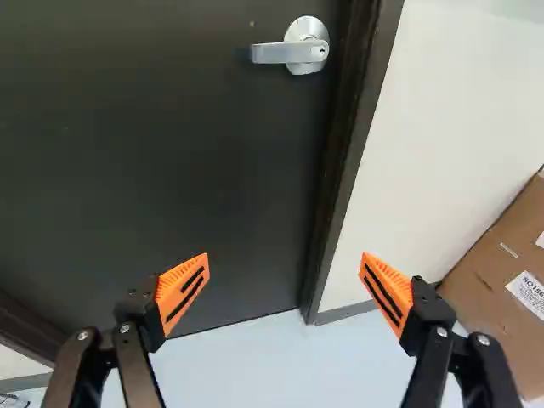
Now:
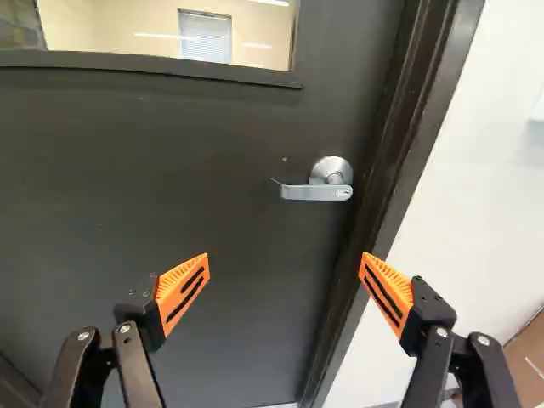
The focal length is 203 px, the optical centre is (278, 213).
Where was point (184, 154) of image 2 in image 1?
[138, 20]
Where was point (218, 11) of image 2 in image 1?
out of view
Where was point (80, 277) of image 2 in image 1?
[61, 192]
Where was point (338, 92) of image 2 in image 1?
out of view
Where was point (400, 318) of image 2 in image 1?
on the gripper
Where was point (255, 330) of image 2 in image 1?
[250, 238]
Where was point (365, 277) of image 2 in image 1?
on the gripper
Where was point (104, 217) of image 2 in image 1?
[68, 113]
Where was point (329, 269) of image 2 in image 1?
[314, 165]
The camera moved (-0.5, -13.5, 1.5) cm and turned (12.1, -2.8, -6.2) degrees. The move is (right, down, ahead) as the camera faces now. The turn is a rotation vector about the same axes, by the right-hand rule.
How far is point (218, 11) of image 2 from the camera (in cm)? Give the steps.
Match in image 1: out of view, so can't triangulate
Depth ≈ 26.7 cm
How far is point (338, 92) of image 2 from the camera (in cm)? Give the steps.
Match in image 1: out of view, so can't triangulate
Depth ≈ 32.4 cm
